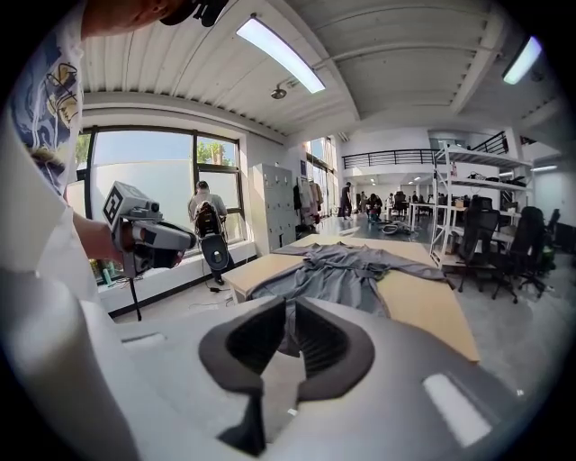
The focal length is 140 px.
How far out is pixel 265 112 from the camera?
6.867 feet

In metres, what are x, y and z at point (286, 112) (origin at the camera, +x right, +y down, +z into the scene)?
(-0.052, -2.298, 2.130)

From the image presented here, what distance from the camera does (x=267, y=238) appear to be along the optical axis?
8.162 feet

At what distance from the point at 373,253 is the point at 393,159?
328.88 inches

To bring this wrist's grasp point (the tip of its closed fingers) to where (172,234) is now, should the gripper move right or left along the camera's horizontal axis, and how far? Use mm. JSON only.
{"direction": "left", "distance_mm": 168}

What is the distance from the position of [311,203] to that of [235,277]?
136.46 inches

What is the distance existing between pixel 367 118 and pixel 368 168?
5850 millimetres

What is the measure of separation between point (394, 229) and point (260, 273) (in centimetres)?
344.0

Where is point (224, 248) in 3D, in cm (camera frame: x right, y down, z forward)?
(-87.4, 24.8, 172.0)

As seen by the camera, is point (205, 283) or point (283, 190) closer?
point (205, 283)

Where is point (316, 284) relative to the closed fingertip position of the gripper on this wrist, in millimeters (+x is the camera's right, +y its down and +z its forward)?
(114, 163, 406)

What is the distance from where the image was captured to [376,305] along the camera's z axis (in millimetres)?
350

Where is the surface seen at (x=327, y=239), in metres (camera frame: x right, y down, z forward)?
(0.347, 0.077, 1.214)

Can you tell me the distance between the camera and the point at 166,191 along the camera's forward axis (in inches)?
65.60

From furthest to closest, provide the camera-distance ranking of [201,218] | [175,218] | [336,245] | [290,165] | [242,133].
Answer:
[290,165], [242,133], [175,218], [201,218], [336,245]

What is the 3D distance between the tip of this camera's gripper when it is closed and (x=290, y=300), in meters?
0.38

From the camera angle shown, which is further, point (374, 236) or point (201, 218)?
point (374, 236)

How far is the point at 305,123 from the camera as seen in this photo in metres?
2.60

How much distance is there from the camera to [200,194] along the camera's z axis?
1539 millimetres

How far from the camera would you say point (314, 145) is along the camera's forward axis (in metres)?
5.24

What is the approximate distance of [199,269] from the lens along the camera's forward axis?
74.55 inches

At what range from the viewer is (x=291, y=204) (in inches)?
117.61

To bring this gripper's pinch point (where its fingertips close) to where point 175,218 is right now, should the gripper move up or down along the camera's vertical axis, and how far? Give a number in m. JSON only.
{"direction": "up", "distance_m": 0.253}

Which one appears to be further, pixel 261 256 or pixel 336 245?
pixel 261 256

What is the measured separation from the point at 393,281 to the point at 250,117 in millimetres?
3241

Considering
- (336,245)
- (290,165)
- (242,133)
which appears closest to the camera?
(336,245)

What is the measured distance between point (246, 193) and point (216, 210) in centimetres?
116.1
